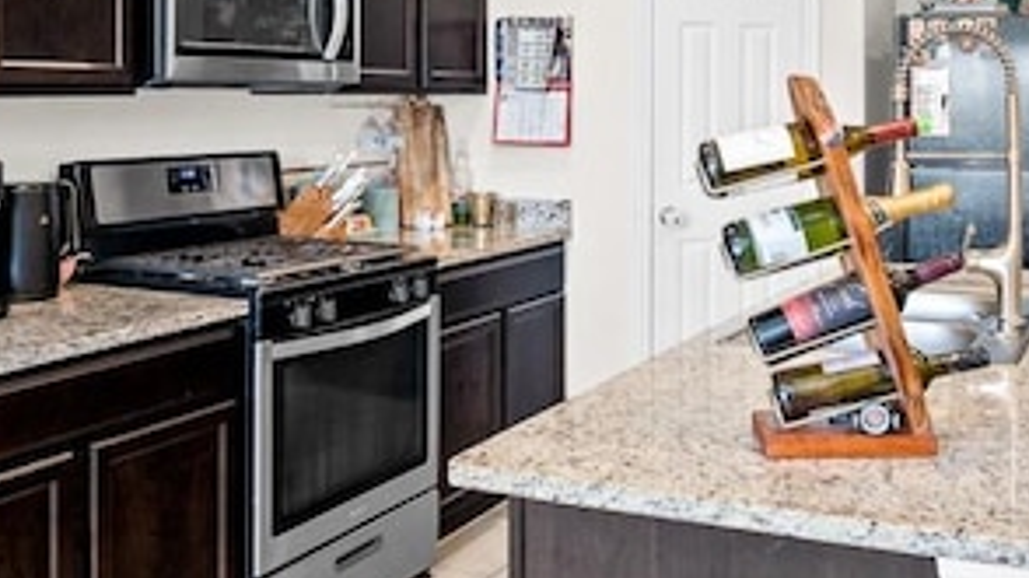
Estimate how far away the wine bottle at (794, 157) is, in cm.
153.4
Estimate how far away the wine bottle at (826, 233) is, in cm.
150.2
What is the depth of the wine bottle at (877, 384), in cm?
156.4
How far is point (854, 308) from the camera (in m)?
1.539
